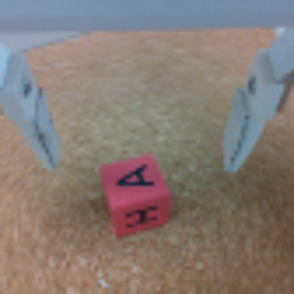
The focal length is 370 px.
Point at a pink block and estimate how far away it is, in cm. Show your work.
Position in the image: (134, 194)
Edge pixels: (130, 163), (146, 227)
Size in the image = sqrt((146 - 130)**2 + (227 - 163)**2) = 66 px
Actual size ~ 3.9 cm
Distance from the camera = focal length * actual size / size in the image = 370 * 3.9 / 66 = 21.9 cm
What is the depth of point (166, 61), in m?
0.351
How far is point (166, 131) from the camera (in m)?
0.286
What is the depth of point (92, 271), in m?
0.211
